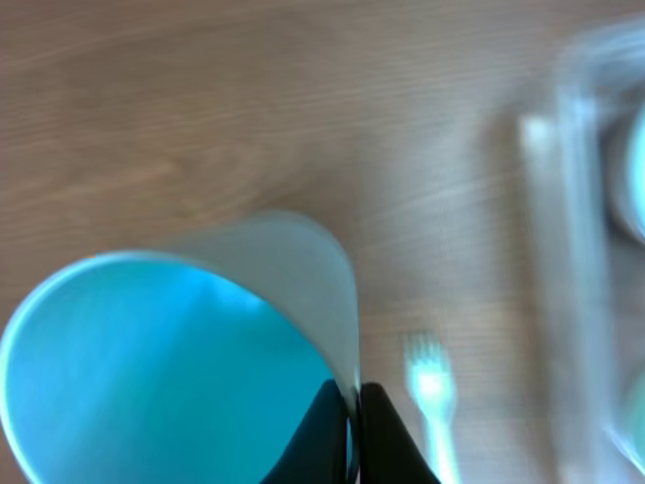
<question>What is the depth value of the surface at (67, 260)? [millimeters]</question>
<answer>Approximately 330 millimeters.</answer>
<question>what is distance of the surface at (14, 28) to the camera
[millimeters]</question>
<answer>Depth: 323 millimeters.</answer>
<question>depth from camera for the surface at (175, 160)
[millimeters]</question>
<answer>313 millimeters.</answer>
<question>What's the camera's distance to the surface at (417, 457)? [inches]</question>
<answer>The surface at (417, 457) sits about 2.4 inches away.</answer>
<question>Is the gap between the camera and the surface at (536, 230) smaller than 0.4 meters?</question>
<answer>Yes.</answer>
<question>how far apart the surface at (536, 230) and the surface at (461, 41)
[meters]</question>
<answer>Looks like 0.135 meters.</answer>
